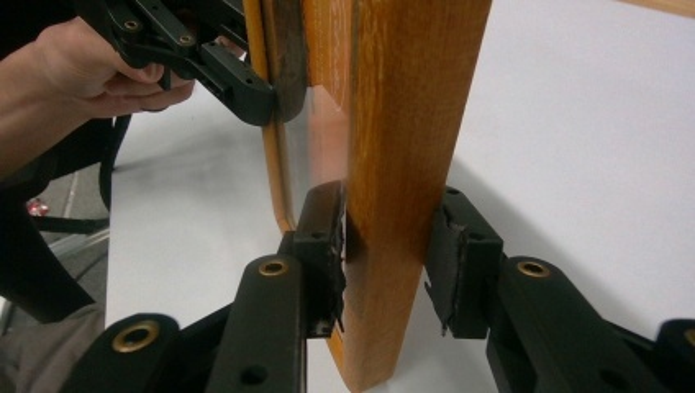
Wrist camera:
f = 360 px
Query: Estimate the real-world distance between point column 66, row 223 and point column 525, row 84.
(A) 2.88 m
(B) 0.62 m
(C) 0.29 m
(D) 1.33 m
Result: D
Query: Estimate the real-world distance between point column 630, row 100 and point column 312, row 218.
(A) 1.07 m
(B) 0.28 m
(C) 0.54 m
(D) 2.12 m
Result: B
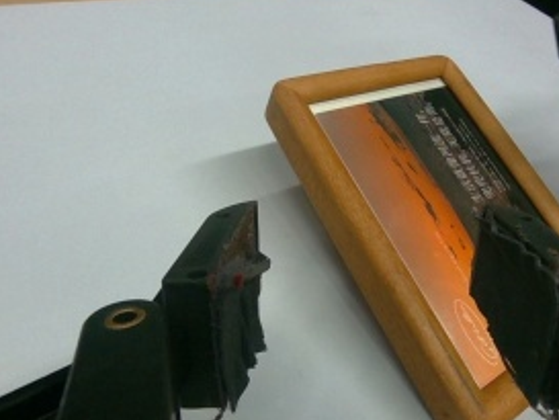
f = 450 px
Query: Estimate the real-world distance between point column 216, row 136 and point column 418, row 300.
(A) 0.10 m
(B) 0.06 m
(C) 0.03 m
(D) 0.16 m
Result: D
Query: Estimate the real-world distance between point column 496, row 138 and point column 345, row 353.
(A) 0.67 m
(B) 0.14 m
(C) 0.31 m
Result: B
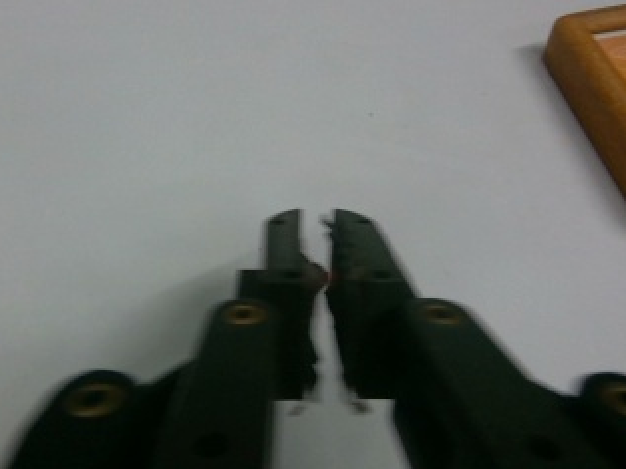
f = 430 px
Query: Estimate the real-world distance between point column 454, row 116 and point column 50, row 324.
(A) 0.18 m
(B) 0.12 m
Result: A
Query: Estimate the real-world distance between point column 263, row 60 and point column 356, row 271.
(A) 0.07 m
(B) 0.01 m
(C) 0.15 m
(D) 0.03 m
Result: C
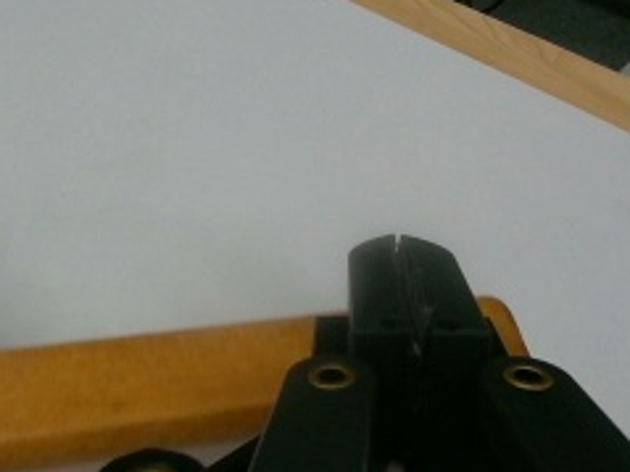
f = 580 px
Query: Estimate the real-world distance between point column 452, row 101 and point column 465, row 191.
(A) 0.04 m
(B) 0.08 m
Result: B
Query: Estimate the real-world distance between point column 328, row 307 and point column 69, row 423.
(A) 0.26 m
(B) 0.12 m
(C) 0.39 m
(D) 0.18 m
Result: D
